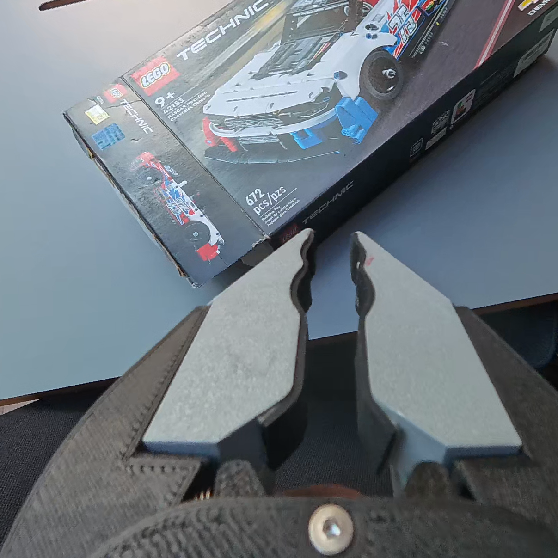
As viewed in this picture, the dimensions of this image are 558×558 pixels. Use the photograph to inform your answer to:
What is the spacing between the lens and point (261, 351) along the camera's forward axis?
0.275ft

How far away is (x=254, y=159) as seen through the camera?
337 millimetres

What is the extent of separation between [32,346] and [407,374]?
432 mm

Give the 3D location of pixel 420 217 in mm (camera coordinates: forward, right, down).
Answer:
(350, 143, -62)

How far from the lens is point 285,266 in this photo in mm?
111

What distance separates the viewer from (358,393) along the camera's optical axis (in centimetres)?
7.3

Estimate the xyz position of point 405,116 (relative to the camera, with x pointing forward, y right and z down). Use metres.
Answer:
(0.311, 0.114, -0.143)

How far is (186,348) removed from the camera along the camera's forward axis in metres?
0.087

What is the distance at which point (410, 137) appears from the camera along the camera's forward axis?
32.5 centimetres

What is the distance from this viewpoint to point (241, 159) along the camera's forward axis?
1.116 ft

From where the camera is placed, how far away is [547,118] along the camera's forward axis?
0.348 m

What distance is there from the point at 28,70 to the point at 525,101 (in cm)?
65.6

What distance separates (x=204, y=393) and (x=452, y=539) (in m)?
0.049

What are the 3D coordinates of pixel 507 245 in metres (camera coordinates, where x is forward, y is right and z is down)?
(0.317, 0.215, -0.031)

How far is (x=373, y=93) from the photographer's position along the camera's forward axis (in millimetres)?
330
